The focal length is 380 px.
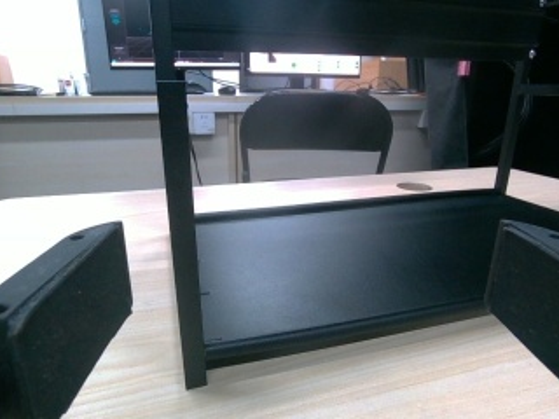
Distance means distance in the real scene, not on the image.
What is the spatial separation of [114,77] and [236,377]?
6.394 feet

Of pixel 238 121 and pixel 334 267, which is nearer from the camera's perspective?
pixel 334 267

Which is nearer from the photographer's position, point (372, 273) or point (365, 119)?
point (372, 273)

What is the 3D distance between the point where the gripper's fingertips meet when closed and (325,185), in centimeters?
47.2

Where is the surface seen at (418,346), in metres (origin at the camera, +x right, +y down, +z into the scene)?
(0.088, 0.087, 0.241)

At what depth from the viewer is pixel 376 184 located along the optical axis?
0.59m

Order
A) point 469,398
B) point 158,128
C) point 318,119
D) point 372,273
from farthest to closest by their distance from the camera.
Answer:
point 158,128
point 318,119
point 372,273
point 469,398

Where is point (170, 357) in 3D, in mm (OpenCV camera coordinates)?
(-67, 90, 230)

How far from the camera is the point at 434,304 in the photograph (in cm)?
27.1

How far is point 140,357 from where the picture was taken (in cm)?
23.0

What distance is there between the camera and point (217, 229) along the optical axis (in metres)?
0.42

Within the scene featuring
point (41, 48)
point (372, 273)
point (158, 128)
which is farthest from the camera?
point (41, 48)

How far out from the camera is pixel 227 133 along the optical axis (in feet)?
5.24

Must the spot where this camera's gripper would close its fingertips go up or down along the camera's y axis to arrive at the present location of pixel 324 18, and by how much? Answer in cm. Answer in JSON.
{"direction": "up", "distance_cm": 16.2}

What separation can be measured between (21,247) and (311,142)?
0.94 metres

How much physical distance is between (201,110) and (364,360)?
56.81 inches

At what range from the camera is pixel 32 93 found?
1.44 meters

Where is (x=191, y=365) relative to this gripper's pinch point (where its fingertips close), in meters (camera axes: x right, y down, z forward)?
(-0.054, 0.076, 0.088)

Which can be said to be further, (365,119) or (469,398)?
(365,119)

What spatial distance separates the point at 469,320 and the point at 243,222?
249 millimetres

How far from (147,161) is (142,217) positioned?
111.3 cm

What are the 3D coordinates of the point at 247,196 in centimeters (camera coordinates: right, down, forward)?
(-4.5, -1.8, 52.3)

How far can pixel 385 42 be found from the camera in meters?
0.33

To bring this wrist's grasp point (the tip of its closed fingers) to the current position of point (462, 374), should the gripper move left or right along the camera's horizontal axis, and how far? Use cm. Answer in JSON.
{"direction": "right", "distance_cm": 9.6}

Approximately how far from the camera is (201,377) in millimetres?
205

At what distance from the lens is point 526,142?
4.583ft

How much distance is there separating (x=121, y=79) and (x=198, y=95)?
586mm
